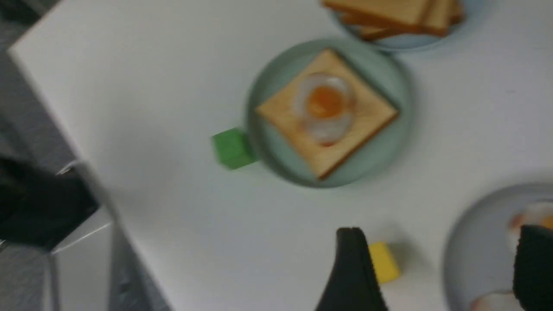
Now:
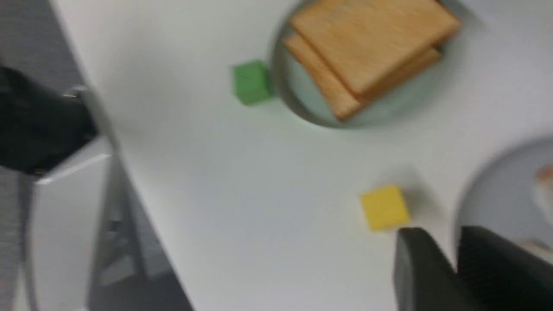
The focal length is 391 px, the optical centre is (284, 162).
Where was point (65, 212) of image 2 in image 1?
[77, 281]
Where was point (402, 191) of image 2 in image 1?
[393, 246]
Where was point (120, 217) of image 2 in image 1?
[128, 279]
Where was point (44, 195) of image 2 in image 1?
[57, 265]
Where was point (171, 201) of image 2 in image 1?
[177, 266]
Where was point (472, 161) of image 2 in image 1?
[455, 215]
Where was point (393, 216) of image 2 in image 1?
[385, 274]
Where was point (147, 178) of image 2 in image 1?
[154, 245]
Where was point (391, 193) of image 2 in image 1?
[381, 252]
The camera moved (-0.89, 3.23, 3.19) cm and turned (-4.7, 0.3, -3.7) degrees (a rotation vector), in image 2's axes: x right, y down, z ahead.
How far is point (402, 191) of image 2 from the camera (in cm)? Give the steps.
In image 1: (393, 246)
Lens distortion: small
With the camera's turn undone = (393, 246) rotated by (4.7, -0.3, 3.7) degrees = (385, 220)
Shift in y = 220 - 191 = 29 px
Pixels from centre = 220 - 162 = 58 px
Depth = (focal length * move down - pixels from centre * move ahead) / shift = (391 * 3.23 - 58 * 3.19) / 29 = (1262.93 - 185.02) / 29 = 1077.91 / 29 = 37.2 cm
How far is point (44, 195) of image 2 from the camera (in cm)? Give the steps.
In image 1: (57, 265)
Lens distortion: small
With the camera's turn undone = (57, 265) rotated by (4.7, -0.3, 3.7) degrees = (53, 217)
Shift in y = 217 - 195 = 22 px
Pixels from centre = 217 - 162 = 55 px
Depth = (focal length * move down - pixels from centre * move ahead) / shift = (391 * 3.23 - 55 * 3.19) / 22 = (1262.93 - 175.45) / 22 = 1087.48 / 22 = 49.4 cm
